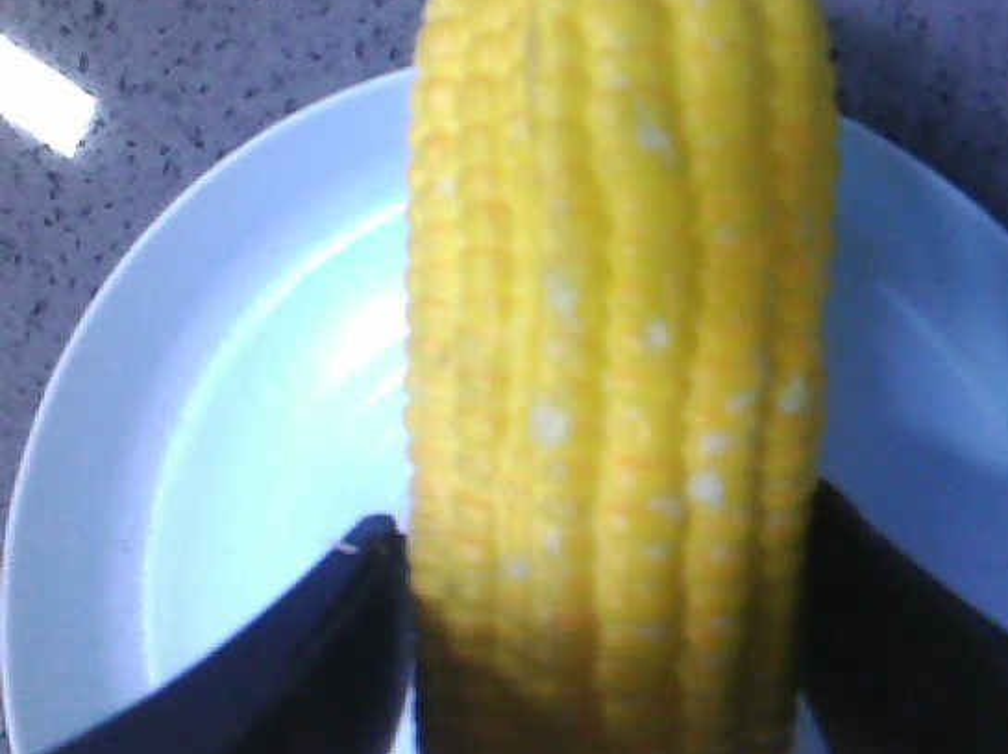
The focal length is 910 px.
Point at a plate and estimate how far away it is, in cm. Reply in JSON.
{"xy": [219, 431], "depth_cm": 16.8}
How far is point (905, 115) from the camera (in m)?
0.15
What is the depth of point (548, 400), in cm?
9.3
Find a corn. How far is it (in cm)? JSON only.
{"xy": [626, 130], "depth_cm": 9.3}
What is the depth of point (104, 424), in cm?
16.2
